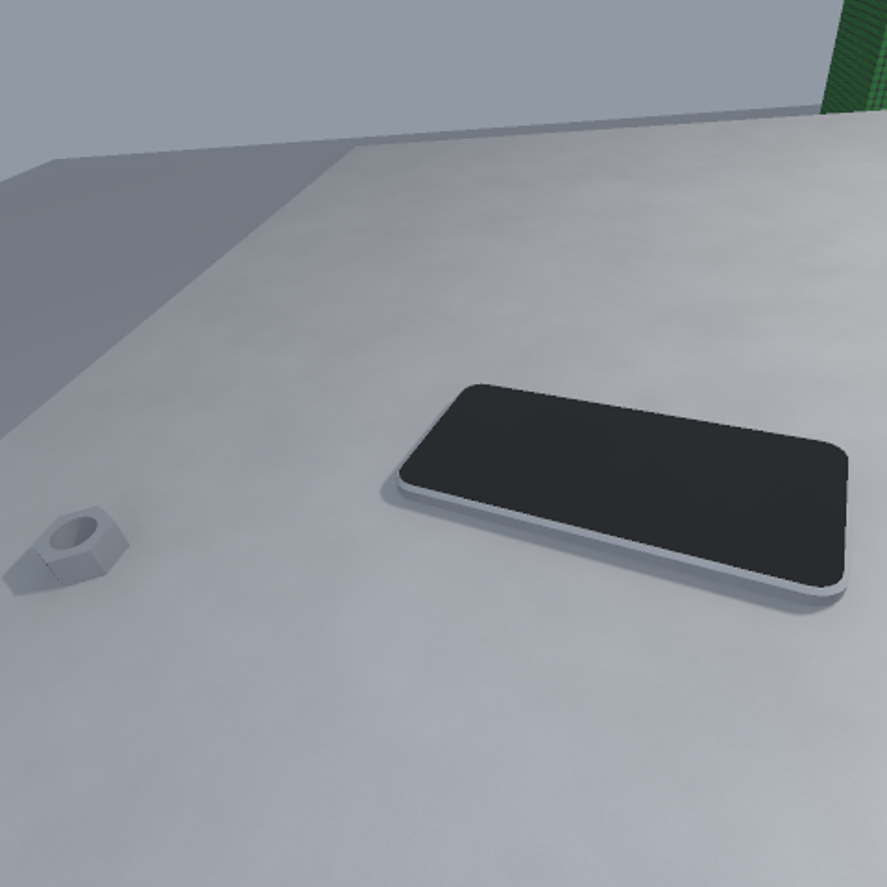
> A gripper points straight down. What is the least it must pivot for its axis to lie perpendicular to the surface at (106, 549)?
89 degrees
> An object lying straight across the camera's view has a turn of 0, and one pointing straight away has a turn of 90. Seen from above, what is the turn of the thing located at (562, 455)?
27 degrees
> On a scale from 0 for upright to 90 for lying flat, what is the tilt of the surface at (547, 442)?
90 degrees
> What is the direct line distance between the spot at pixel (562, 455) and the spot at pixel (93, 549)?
17.7 cm
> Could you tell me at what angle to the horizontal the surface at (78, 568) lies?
90 degrees
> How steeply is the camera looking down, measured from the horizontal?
38 degrees
